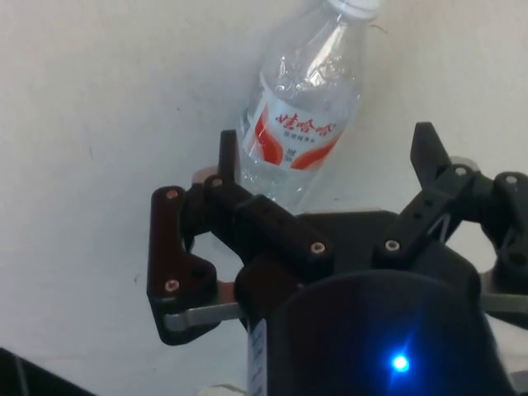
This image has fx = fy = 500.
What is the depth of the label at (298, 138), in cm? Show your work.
Actual size ≈ 5.5 cm
Edge pixels: (254, 114), (327, 155)
Size in pixels = √((327 - 254)² + (155 - 114)²) = 84 px
Depth = focal length × actual size / size in pixels = 500 × 5.5 / 84 = 32.7 cm
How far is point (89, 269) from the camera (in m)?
0.500
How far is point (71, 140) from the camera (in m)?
0.381
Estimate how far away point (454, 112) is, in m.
0.376
